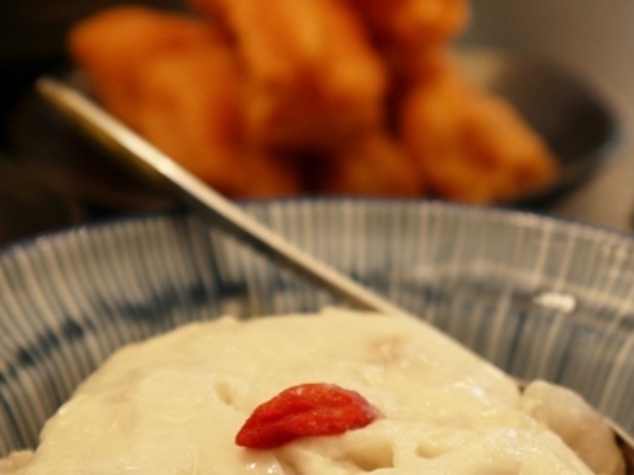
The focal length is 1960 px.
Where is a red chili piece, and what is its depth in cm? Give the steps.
Pixel: (305, 414)
Opposite edges: (237, 431), (369, 403)
Size in pixels = √((369 - 237)² + (431 - 403)²) = 135 px
Actual size ≈ 1.6 cm
Distance from the camera = focal length · actual size / size in pixels = 1960 · 1.6 / 135 = 23.2 cm
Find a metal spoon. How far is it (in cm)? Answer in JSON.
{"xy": [311, 266], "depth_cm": 27.3}
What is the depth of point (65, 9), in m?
0.38
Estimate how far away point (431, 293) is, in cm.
27.8
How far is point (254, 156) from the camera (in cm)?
35.8
